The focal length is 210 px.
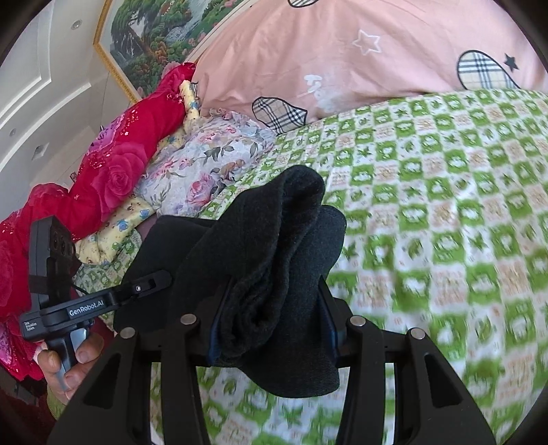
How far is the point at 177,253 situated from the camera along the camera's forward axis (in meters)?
0.198

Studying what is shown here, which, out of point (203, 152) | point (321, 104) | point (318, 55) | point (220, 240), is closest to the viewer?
point (220, 240)

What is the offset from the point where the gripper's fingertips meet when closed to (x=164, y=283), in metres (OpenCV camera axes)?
(-0.109, 0.022, 0.058)

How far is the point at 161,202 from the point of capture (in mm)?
531

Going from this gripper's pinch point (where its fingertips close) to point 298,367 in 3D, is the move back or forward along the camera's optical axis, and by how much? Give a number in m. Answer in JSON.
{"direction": "back", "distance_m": 0.035}

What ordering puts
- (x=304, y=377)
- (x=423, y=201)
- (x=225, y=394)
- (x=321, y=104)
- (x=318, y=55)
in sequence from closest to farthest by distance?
(x=304, y=377) → (x=225, y=394) → (x=423, y=201) → (x=318, y=55) → (x=321, y=104)

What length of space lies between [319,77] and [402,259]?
418 millimetres

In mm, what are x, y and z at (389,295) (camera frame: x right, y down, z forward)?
(115, 69, 175)

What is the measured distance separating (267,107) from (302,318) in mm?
567

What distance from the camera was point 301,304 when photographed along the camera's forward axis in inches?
4.26

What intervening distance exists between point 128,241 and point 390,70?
81.4 centimetres

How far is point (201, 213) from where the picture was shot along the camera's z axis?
1.731ft

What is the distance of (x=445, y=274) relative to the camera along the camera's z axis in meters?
0.149

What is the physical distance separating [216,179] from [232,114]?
0.242 meters

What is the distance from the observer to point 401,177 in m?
0.264

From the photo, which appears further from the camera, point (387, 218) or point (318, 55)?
point (318, 55)

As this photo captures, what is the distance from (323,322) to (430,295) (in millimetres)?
136

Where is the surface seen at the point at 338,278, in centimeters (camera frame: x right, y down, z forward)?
(7.5, 6.0, 22.4)

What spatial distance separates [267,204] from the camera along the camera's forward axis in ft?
0.405

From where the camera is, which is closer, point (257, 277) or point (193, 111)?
point (257, 277)

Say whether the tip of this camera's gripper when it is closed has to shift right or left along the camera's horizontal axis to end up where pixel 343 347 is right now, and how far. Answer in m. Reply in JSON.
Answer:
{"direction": "right", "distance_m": 0.027}

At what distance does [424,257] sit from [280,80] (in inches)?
19.10

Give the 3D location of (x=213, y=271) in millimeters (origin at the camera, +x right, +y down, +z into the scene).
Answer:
(-38, 30, 131)

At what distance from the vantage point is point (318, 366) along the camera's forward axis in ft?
0.304

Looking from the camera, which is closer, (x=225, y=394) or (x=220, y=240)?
(x=220, y=240)

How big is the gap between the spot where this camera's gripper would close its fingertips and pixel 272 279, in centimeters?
1.8

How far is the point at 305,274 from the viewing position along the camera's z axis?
11.7 cm
